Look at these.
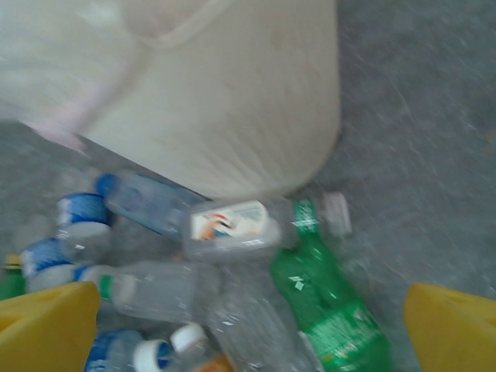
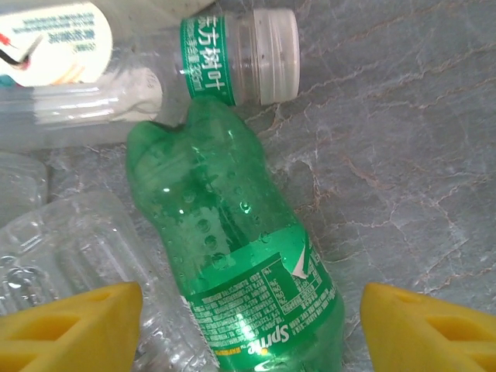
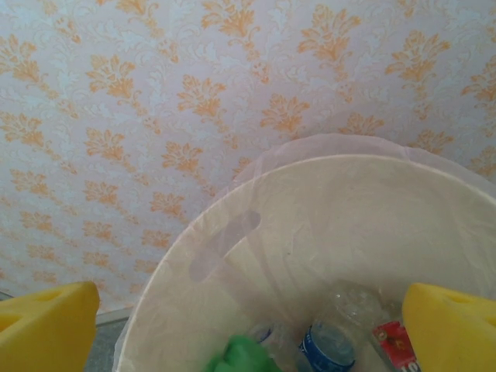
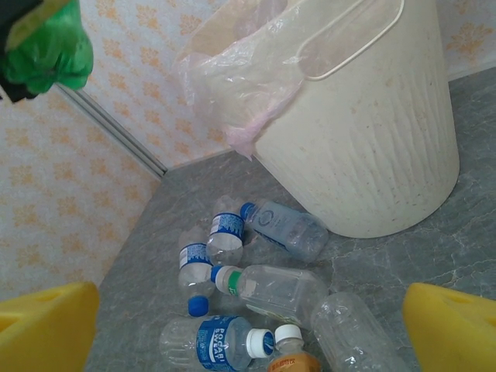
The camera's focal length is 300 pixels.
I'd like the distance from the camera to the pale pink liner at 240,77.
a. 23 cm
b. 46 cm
a. 23 cm
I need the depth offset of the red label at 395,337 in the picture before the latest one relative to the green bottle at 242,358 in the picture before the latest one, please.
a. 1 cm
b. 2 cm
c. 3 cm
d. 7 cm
d. 7 cm
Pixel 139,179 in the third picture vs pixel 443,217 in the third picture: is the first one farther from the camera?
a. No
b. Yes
b. Yes
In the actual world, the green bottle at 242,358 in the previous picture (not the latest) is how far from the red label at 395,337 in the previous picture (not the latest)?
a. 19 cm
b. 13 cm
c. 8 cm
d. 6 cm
a. 19 cm
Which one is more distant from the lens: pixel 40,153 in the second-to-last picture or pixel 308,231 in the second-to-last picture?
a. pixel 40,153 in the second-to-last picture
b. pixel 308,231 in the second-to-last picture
a. pixel 40,153 in the second-to-last picture
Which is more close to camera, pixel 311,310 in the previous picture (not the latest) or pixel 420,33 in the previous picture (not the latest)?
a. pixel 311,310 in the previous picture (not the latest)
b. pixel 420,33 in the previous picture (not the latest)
b. pixel 420,33 in the previous picture (not the latest)
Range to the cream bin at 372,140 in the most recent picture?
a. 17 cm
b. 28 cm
b. 28 cm
